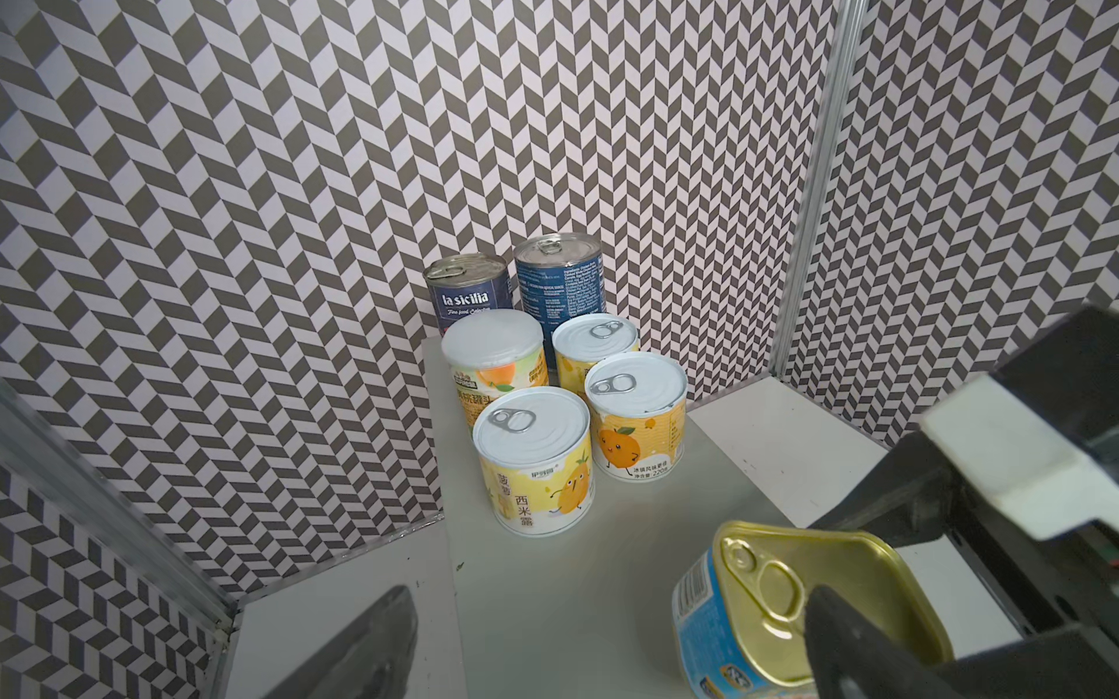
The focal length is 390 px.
1. What's the white-lidded can located at (534, 426)'s width in centimeters? Tell me briefly.
That'd be about 6.9 cm.
2. Give the depth of the white-lidded can located at (534, 426) relative to the camera. In centimeters, please. Tell me briefly.
It's roughly 25.5 cm from the lens.
